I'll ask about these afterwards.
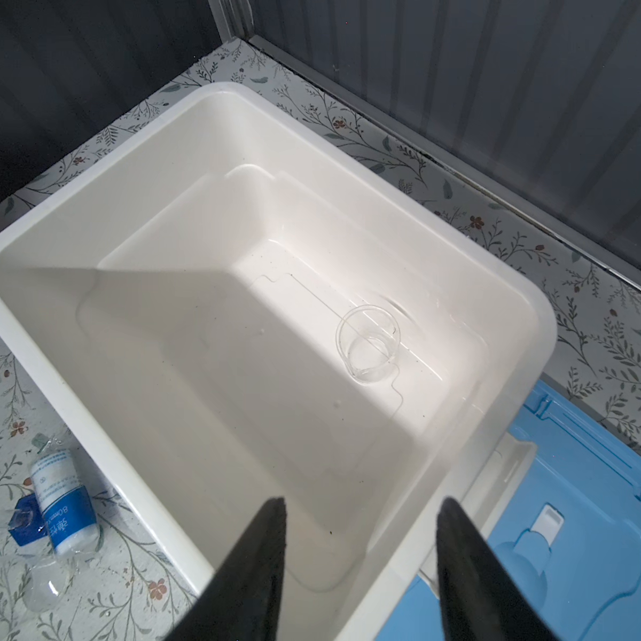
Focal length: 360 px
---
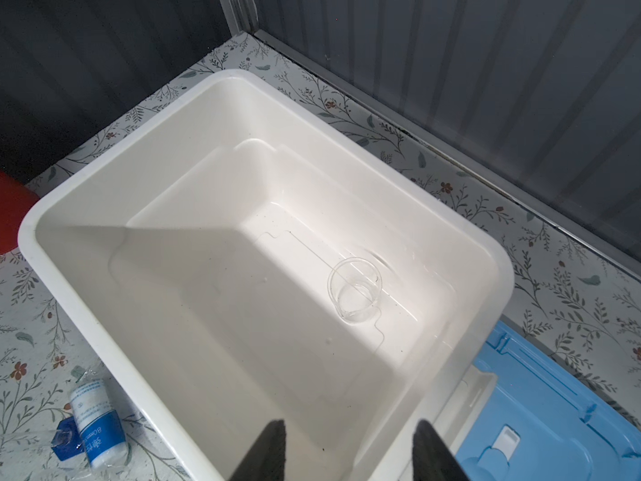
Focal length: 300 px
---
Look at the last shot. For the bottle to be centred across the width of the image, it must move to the right.
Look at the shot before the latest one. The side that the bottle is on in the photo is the left.
